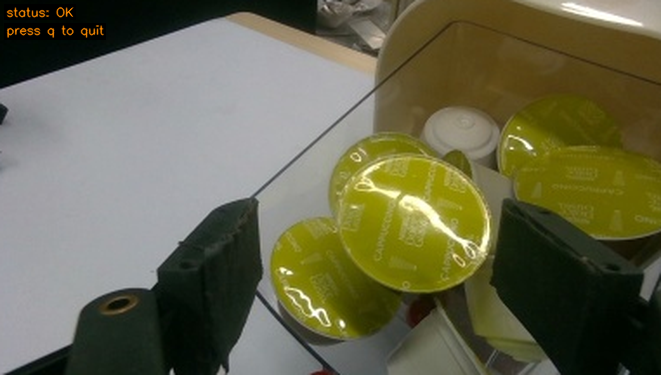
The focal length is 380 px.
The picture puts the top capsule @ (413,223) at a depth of 12.3 cm.
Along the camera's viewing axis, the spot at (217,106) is 44.7 cm out.
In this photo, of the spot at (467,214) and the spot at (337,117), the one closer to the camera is the spot at (467,214).
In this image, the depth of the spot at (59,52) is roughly 78.1 cm.
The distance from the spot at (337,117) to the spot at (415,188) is 32.4 cm.
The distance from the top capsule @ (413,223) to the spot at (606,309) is 6.4 cm.
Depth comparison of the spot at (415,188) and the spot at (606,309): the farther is the spot at (415,188).
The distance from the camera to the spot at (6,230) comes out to 30.9 cm.
